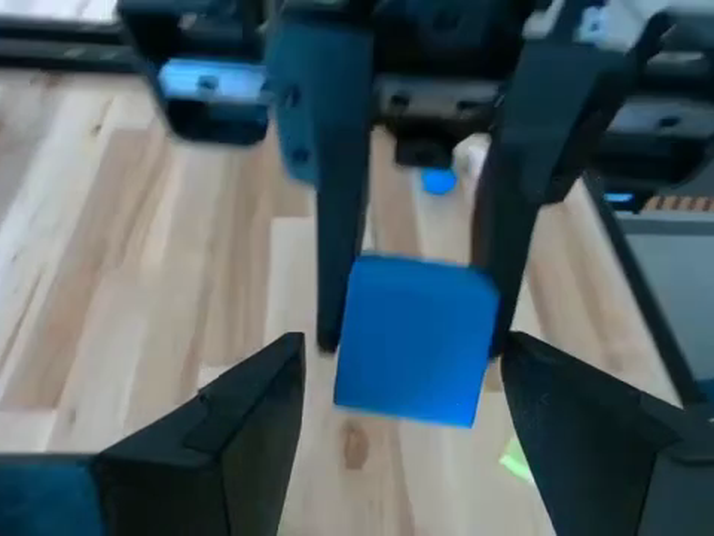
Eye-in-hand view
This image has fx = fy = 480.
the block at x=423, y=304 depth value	0.11 m
